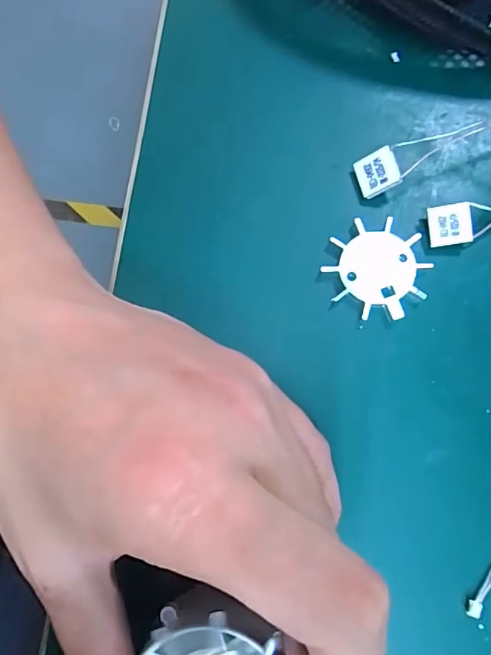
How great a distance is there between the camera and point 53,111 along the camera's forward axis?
1.532ft

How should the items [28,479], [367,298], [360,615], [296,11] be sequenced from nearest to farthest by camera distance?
[360,615]
[28,479]
[367,298]
[296,11]

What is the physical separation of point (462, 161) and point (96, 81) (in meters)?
0.368

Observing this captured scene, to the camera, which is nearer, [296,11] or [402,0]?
[402,0]

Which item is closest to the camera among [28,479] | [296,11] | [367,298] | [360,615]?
[360,615]

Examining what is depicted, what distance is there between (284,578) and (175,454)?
3.4 centimetres

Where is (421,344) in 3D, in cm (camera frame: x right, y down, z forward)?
(6.8, 0.6, 18.6)

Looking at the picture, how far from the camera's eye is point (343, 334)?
0.622ft

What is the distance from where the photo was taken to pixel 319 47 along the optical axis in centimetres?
21.2

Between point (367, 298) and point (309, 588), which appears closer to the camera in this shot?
point (309, 588)

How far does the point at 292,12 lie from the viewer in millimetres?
209

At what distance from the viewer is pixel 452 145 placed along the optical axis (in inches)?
7.83

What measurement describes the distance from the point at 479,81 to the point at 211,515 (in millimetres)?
204

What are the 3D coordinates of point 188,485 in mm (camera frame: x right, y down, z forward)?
(-12, 34, 103)

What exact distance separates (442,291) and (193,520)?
13.4 cm

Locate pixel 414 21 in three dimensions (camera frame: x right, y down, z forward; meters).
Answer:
(0.068, -0.122, 0.192)

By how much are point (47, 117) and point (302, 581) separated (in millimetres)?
501

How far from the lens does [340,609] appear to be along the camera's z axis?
96mm

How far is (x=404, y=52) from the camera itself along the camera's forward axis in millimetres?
204

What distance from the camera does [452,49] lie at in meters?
0.198

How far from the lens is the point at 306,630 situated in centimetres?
9.7

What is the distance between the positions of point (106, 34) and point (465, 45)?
31.7 cm
